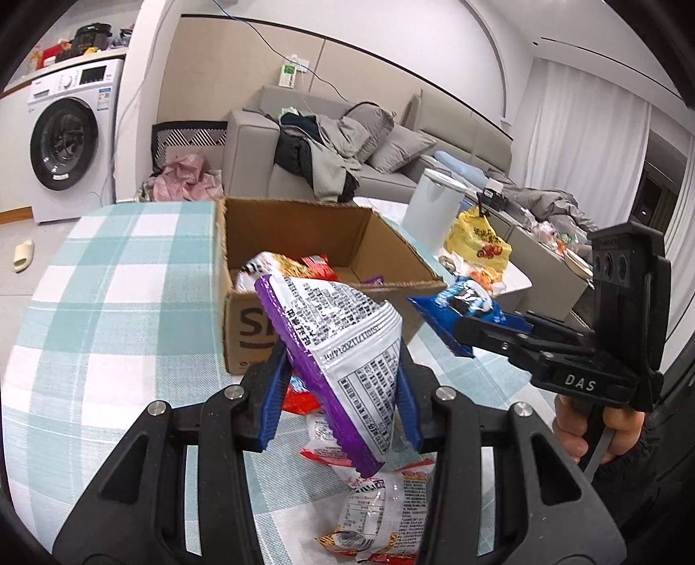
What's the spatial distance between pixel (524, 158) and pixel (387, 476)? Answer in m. It comes to 4.628 m.
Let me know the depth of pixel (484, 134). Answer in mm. Close to 3012 mm.
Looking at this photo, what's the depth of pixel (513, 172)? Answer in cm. It's about 345.8 cm away.
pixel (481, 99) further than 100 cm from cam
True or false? True.
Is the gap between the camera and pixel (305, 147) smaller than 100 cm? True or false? False.
